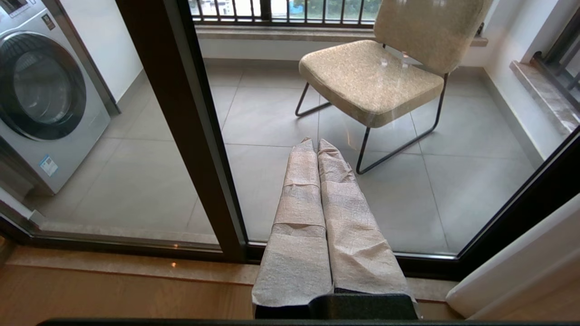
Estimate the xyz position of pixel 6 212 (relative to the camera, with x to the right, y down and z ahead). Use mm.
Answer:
(-1160, 170, 1179)

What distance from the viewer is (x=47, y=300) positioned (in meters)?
1.17

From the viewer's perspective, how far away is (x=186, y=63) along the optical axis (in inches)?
22.64

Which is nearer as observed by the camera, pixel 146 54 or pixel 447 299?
pixel 146 54

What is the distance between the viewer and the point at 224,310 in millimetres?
1144

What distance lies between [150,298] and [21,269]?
614 millimetres

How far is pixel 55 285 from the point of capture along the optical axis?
1210mm

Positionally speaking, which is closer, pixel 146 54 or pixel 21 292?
pixel 146 54

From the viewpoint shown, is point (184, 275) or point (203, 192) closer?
point (203, 192)

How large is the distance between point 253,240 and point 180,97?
80.6 centimetres

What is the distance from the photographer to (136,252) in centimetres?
126.5

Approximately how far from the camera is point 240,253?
1.20 metres

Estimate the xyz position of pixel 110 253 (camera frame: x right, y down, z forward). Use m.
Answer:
(-0.802, 0.366, 1.288)

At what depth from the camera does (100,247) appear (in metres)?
1.27

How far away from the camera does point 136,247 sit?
125.0 cm

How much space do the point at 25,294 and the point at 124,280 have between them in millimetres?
394

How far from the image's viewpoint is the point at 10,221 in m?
1.18

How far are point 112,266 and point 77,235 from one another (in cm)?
22.2

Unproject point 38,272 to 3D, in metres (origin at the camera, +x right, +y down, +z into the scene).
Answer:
(-1.087, 0.435, 1.245)

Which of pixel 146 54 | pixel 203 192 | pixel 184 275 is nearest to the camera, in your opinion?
pixel 146 54

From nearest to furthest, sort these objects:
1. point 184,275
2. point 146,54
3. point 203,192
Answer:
1. point 146,54
2. point 203,192
3. point 184,275

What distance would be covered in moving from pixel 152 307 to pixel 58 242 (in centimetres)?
54.4

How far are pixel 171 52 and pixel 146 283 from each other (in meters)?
1.03
